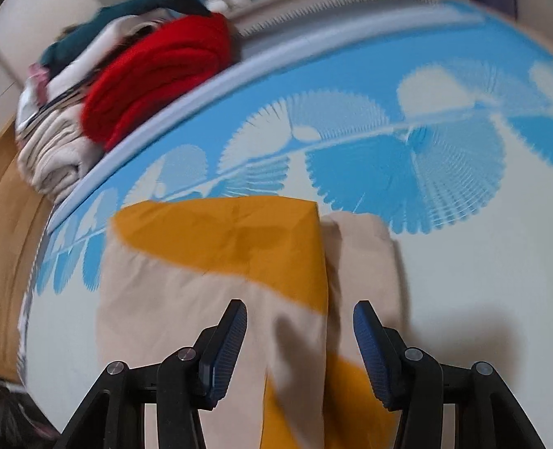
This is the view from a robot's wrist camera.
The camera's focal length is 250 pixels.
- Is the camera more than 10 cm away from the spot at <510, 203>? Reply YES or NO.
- YES
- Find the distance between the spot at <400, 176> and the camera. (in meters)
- 0.249 m
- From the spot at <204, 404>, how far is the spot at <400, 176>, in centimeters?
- 26.8 cm
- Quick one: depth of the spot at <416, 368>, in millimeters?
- 60 mm
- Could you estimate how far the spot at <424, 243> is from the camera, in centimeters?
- 20.2 cm
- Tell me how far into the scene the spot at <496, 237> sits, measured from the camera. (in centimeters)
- 17.0 cm
